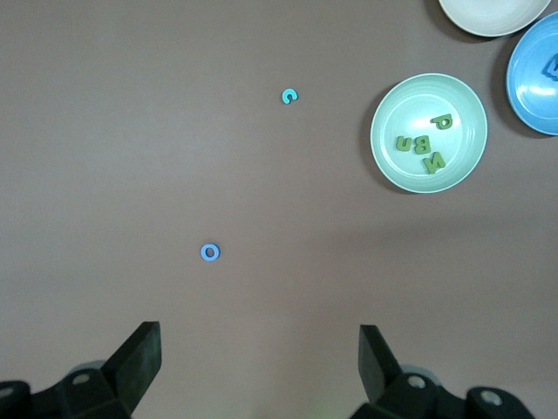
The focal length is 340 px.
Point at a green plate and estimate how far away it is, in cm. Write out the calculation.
Location: (429, 130)
Edges: (428, 73), (428, 192)
Size in the image = 192 − 73 = 119 px
Actual size ≈ 19.7 cm
Distance from the camera = focal length × actual size ÷ size in the image = 340 × 19.7 ÷ 119 = 56.3 cm
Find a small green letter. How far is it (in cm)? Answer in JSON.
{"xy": [437, 161], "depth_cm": 58.8}
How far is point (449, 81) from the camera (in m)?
0.556
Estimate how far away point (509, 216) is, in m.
0.613
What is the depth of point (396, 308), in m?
0.641
